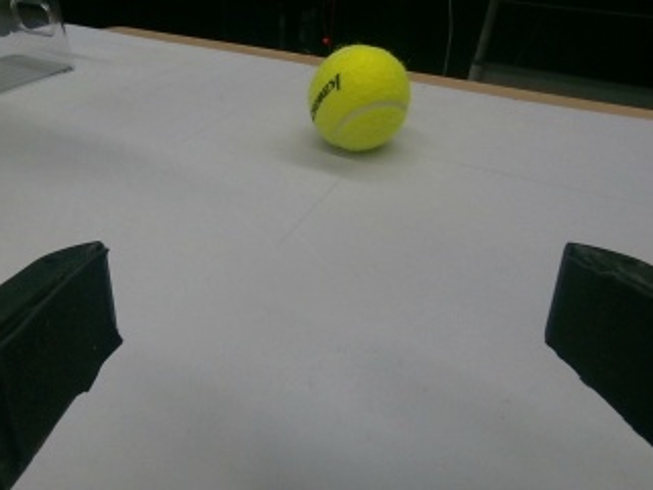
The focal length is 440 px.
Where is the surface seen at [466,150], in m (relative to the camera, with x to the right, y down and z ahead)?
(0.096, -0.066, 0.316)

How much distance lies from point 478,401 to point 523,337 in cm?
3.9

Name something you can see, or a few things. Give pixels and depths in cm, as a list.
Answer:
- ball [360,96]: 26.0 cm

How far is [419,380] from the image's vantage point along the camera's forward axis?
0.528 ft

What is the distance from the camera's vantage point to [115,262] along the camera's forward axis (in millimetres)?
200

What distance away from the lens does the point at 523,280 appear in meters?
0.21

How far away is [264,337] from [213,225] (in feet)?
0.27

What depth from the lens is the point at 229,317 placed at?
0.18 metres

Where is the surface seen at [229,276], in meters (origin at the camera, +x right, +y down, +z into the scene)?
(-0.044, 0.014, 0.198)

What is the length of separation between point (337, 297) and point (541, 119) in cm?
27.3

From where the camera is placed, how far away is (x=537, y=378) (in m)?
0.17

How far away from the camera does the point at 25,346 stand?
0.06 metres

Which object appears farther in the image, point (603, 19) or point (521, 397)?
point (603, 19)

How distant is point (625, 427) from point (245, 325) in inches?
5.34

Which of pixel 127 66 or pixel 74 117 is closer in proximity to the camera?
pixel 74 117

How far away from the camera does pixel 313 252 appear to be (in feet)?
0.71

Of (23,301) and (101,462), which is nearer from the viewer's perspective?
(23,301)

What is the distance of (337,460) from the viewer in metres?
0.14
